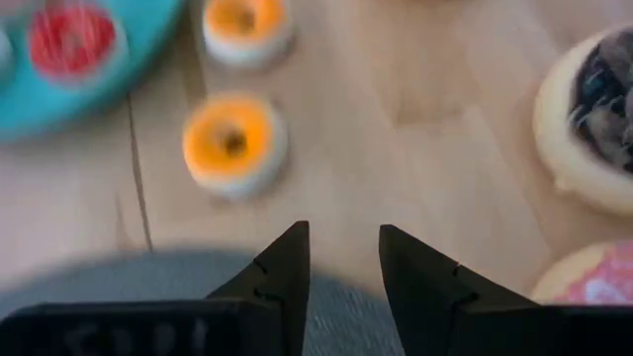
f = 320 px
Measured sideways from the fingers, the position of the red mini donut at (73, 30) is 15.5 cm to the left.
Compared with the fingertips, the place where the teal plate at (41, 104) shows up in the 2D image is higher.
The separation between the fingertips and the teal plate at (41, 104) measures 19.5 cm.
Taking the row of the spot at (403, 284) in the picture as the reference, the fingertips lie above it.
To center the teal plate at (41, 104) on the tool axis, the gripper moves 17.0 cm to the left and 3.5 cm up.
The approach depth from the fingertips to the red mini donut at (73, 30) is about 10.9 cm.
